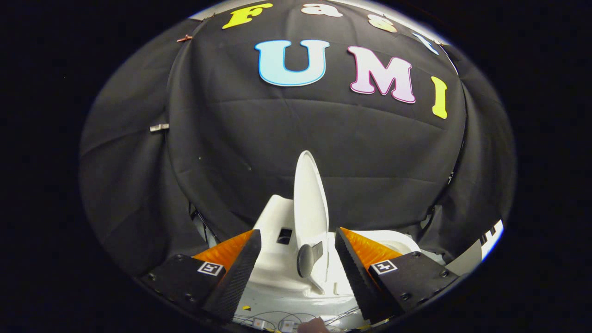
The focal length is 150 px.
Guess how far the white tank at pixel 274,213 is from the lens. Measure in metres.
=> around 0.460m
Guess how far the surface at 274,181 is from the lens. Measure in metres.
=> around 0.753m
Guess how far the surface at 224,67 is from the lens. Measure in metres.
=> around 0.466m
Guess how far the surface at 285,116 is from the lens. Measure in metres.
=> around 0.602m
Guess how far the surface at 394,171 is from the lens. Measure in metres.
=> around 0.712m
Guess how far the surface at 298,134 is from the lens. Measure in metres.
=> around 0.641m
